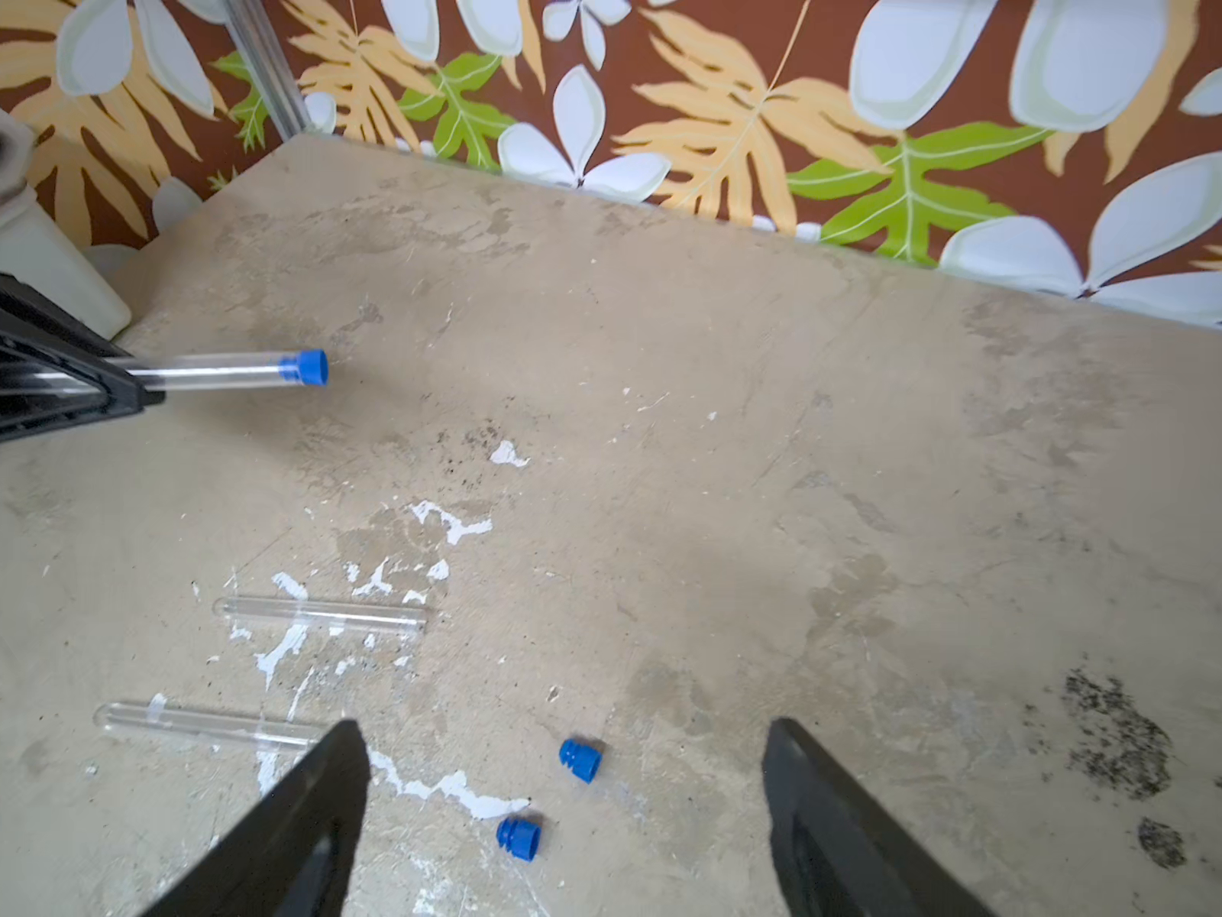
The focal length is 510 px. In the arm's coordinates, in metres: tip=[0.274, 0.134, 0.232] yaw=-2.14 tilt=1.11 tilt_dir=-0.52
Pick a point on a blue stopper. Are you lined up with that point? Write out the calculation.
Blue stopper: at (515, 832)
Where the gripper would land if lowered vertically: (605, 828)
Gap right in the image ≈ -0.045 m
Gap up in the image ≈ -0.002 m
Image right, in the arm's axes = (cos(yaw), sin(yaw)) = (cos(-2.14), sin(-2.14)) = (-0.539, -0.842)
Image up, in the arm's axes = (-sin(yaw), cos(yaw)) = (0.842, -0.539)
Move = gap right × image right + gap up × image up = -0.045 × (-0.539, -0.842) + (-0.002) × (0.842, -0.539) = (0.023, 0.039) m
Goal = tip + move = (0.274, 0.134) + (0.023, 0.039) = (0.297, 0.173) m
Distance to move = √(0.023² + 0.039²) = 0.045 m
Lined up (within 0.02 m)? 0.045 ≥ 0.02, so no
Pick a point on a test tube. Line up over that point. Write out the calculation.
Test tube: at (307, 613)
Where the gripper would land if lowered vertically: (605, 828)
Gap right in the image ≈ -0.194 m
Gap up in the image ≈ 0.111 m
Image right, in the arm's axes = (cos(yaw), sin(yaw)) = (cos(-2.14), sin(-2.14)) = (-0.539, -0.842)
Image up, in the arm's axes = (-sin(yaw), cos(yaw)) = (0.842, -0.539)
Move = gap right × image right + gap up × image up = -0.194 × (-0.539, -0.842) + 0.111 × (0.842, -0.539) = (0.198, 0.104) m
Goal = tip + move = (0.274, 0.134) + (0.198, 0.104) = (0.472, 0.238) m
Distance to move = √(0.198² + 0.104²) = 0.224 m
Lined up to begin with (within 0.02 m)? 0.224 ≥ 0.02, so no
